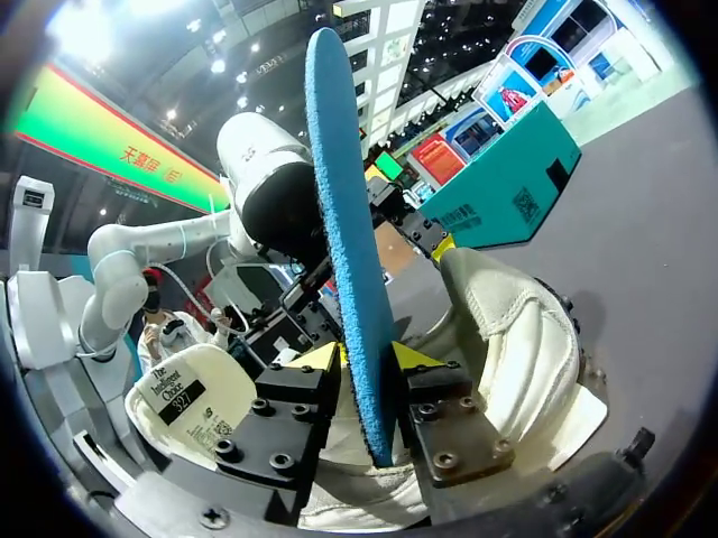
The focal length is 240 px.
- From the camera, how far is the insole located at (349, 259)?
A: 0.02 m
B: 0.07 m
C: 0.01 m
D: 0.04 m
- B: 0.07 m
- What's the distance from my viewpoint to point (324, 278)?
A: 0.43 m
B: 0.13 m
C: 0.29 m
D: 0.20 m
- D: 0.20 m
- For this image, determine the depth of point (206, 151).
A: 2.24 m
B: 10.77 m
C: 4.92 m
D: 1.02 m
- C: 4.92 m
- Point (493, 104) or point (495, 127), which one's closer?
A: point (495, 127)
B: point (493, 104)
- B: point (493, 104)
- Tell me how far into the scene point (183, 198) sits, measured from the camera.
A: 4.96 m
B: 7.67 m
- A: 4.96 m
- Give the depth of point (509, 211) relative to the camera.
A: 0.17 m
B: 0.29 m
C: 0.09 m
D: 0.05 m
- B: 0.29 m
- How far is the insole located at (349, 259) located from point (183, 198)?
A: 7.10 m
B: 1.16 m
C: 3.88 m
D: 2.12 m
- A: 7.10 m
